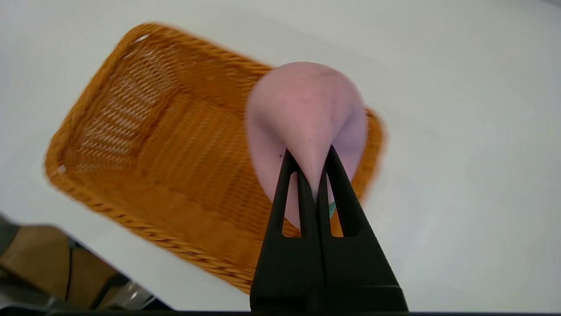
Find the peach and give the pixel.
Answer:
[307,127]

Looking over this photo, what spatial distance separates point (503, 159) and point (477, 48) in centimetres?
15.6

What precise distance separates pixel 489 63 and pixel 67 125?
0.501 metres

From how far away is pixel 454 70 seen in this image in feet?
1.204

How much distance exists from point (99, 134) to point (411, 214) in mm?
354

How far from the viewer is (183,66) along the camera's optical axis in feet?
1.078

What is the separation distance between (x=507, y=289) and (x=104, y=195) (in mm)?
413

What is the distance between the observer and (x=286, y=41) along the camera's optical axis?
39.4 cm

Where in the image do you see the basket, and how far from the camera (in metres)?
(144,144), 0.353 metres

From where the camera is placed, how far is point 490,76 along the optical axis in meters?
0.362

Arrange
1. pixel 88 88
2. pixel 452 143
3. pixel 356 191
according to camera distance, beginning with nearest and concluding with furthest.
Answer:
pixel 356 191 → pixel 88 88 → pixel 452 143

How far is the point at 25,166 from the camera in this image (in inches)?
14.05

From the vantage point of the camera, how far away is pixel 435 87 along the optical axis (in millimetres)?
360

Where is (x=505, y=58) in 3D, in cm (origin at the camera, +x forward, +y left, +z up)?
(36.9, -29.5, 13.3)

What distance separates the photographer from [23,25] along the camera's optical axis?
1.412 feet

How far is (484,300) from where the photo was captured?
284mm

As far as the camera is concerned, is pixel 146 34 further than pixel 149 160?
No

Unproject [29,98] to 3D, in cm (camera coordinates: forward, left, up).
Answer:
(38.8, 34.7, 8.4)

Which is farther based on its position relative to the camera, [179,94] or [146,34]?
[179,94]
